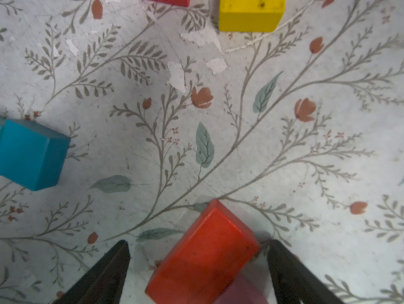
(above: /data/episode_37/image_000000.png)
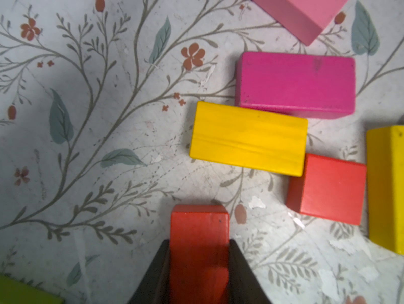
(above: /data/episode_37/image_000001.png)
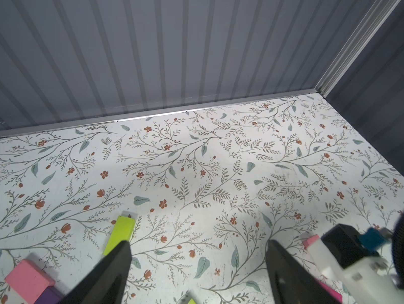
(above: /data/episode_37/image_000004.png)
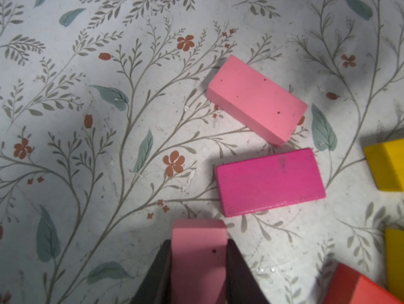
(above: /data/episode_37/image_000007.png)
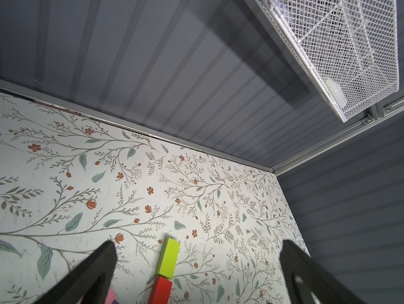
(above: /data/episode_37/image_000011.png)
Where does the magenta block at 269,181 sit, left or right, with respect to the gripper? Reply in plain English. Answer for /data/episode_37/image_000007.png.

Right, no doubt.

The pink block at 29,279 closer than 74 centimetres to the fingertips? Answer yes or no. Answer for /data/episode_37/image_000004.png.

yes

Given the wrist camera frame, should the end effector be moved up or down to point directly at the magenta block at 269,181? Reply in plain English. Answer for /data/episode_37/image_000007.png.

Shift up.

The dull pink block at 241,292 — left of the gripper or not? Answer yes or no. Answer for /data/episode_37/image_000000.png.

no

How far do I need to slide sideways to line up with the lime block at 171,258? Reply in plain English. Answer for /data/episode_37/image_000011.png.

Roughly 5 centimetres left for the lime block at 171,258.

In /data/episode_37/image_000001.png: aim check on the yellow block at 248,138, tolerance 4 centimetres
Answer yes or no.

no

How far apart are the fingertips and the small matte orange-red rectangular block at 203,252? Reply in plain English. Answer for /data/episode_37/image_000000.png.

My estimate: 1 centimetre.

